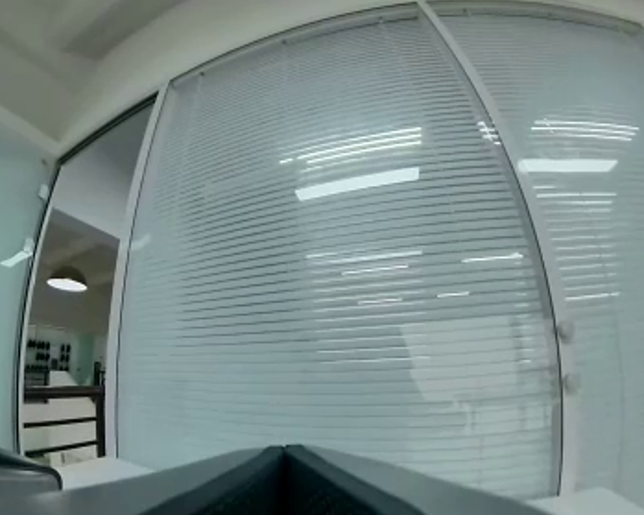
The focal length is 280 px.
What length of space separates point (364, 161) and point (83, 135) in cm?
145.1

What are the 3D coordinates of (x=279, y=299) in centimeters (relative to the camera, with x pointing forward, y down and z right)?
(59.2, 9.1, -9.1)

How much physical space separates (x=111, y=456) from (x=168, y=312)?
0.452 meters

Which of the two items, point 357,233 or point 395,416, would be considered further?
point 357,233

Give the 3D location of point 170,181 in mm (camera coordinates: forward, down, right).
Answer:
(819, -259, -473)

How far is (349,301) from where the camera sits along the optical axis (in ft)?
1.828

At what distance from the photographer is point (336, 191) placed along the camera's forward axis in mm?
658

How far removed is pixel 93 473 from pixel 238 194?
0.796m

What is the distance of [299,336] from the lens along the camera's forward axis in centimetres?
55.3

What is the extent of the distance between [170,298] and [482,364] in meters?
0.729

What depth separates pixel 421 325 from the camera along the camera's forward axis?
0.509 m

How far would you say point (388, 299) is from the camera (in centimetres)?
54.1

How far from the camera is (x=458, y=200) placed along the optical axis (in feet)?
1.914

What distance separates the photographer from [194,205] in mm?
753

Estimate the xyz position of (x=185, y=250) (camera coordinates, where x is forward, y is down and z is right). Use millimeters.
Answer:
(705, -30, -367)

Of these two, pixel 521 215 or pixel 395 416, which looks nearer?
pixel 395 416

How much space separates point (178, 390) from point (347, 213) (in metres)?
0.579

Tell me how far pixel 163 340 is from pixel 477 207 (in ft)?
2.618

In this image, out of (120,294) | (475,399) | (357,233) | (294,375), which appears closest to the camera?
(475,399)

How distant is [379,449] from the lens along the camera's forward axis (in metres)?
0.438

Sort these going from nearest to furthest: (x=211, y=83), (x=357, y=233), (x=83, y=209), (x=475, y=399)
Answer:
1. (x=475, y=399)
2. (x=357, y=233)
3. (x=211, y=83)
4. (x=83, y=209)

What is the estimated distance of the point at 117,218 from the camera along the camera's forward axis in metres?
1.804

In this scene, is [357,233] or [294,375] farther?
[357,233]
